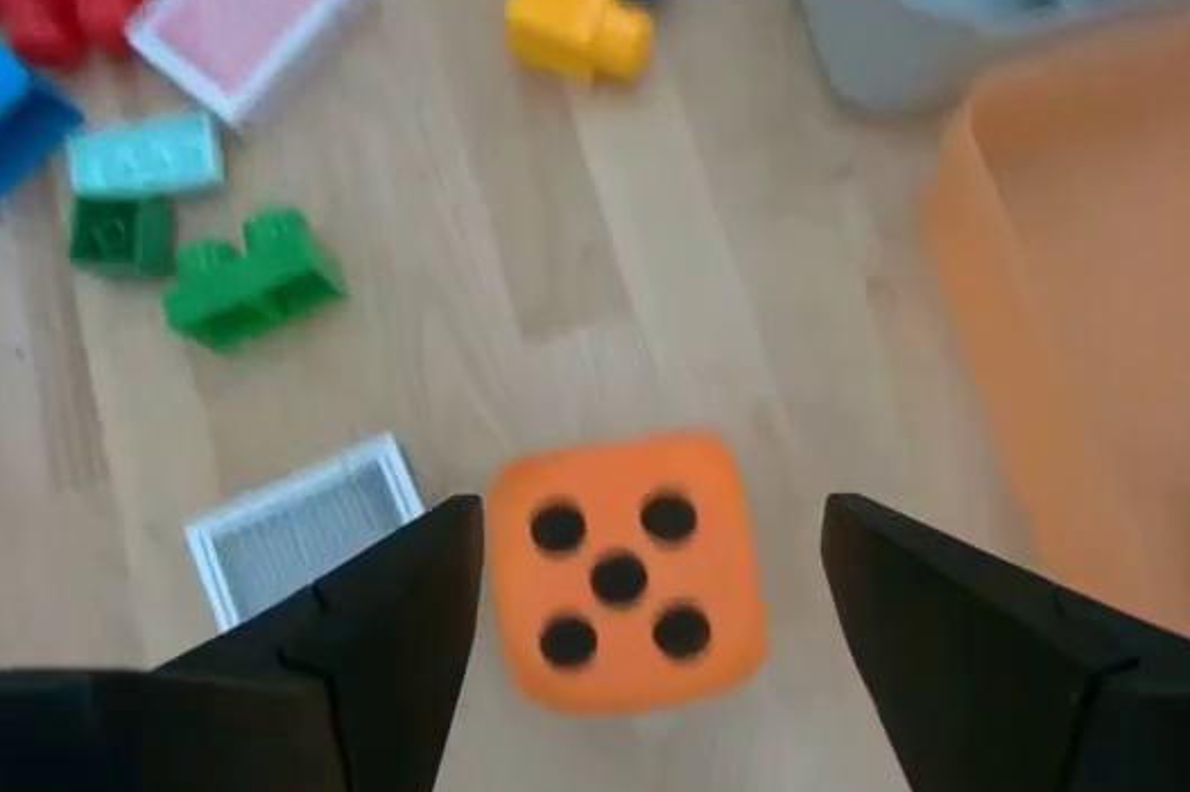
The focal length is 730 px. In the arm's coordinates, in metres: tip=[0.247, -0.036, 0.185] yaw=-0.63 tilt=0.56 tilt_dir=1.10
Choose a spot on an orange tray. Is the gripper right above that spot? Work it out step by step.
Orange tray: at (1111, 204)
Going straight down, the gripper lands at: (651, 530)
Offset right in the picture ≈ 0.187 m
Offset up in the picture ≈ 0.132 m
Picture right, in the arm's axes = (cos(yaw), sin(yaw)) = (cos(-0.63), sin(-0.63)) = (0.808, -0.589)
Picture up, in the arm's axes = (-sin(yaw), cos(yaw)) = (0.589, 0.808)
Move = offset right × picture right + offset up × picture up = 0.187 × (0.808, -0.589) + 0.132 × (0.589, 0.808) = (0.229, -0.003) m
Goal = tip + move = (0.247, -0.036) + (0.229, -0.003) = (0.476, -0.039) m
Length of the move = √(0.229² + (-0.003)²) = 0.229 m
Lined up (within 0.02 m)? 0.229 ≥ 0.02, so no
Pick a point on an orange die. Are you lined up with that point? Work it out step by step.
Orange die: at (618, 539)
Going straight down, the gripper lands at: (651, 530)
Offset right in the picture ≈ -0.010 m
Offset up in the picture ≈ -0.002 m
Picture right, in the arm's axes = (cos(yaw), sin(yaw)) = (cos(-0.63), sin(-0.63)) = (0.808, -0.589)
Picture up, in the arm's axes = (-sin(yaw), cos(yaw)) = (0.589, 0.808)
Move = offset right × picture right + offset up × picture up = -0.010 × (0.808, -0.589) + (-0.002) × (0.589, 0.808) = (-0.009, 0.004) m
Goal = tip + move = (0.247, -0.036) + (-0.009, 0.004) = (0.238, -0.032) m
Length of the move = √((-0.009)² + 0.004²) = 0.010 m
Lined up (within 0.02 m)? 0.010 < 0.02, so yes
